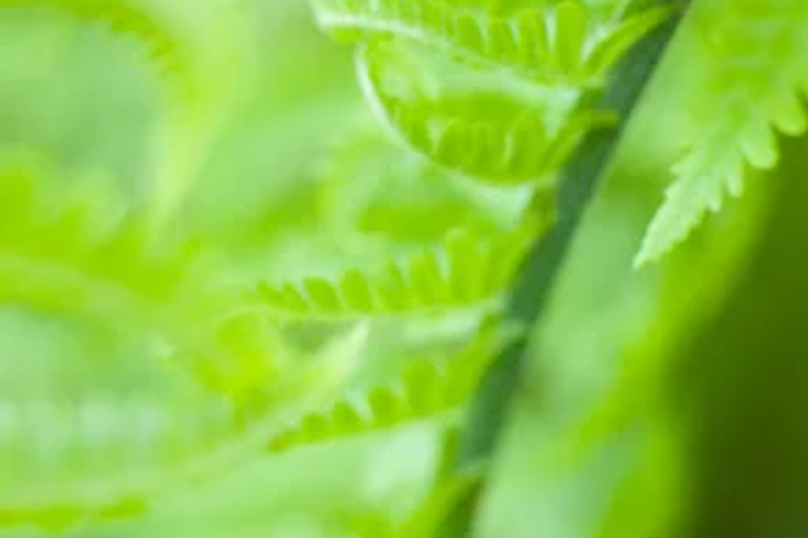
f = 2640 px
Prompt: Checking: how far is the unfurling frond near (486, 34) from my camera right now, in centimeters?
Response: roughly 23.2 centimetres

Prompt: Please tell me how long the unfurling frond near (486, 34) is. [centimeters]
Response: roughly 2.7 centimetres

Prompt: Let me check the distance from the unfurling frond near (486, 34) to the dark green stem near (536, 305). [centimeters]
Response: roughly 3.7 centimetres

